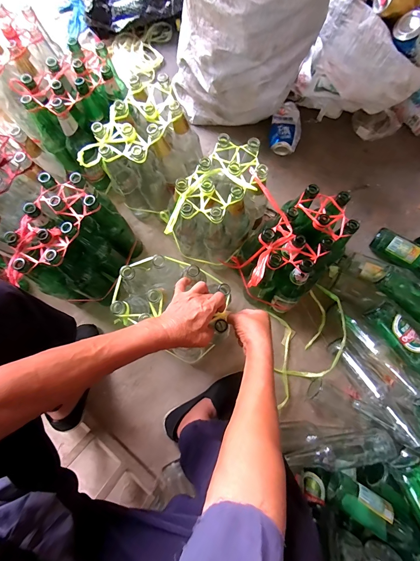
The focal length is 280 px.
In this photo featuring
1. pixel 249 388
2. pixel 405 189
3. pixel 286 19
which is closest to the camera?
pixel 249 388

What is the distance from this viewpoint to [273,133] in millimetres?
804

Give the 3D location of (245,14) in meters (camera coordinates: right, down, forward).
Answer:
(0.064, -0.471, 0.490)

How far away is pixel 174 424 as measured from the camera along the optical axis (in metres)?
0.656

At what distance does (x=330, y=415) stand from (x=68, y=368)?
66.5 centimetres

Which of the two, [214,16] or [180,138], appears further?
[180,138]

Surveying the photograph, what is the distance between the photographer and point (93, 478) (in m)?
0.678

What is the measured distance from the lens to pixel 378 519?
599mm

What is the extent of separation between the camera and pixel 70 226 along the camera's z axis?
0.542 metres

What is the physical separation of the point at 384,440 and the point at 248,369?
1.437 ft

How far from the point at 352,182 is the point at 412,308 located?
390 mm

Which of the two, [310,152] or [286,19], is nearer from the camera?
[286,19]

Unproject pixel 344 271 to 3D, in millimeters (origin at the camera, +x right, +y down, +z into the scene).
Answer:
(374, -24, 766)

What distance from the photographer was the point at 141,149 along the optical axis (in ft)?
1.900

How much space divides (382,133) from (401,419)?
79.3 centimetres

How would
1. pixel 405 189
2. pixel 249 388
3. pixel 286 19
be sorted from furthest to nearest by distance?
pixel 405 189 → pixel 286 19 → pixel 249 388

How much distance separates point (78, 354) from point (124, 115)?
20.70 inches

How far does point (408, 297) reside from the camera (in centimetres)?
70.9

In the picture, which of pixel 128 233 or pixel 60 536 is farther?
pixel 128 233

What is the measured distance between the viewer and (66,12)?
3.097 ft

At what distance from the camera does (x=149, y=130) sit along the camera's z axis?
1.928ft

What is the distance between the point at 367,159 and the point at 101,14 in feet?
3.034

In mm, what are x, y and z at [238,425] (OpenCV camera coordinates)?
(36, 185, 352)
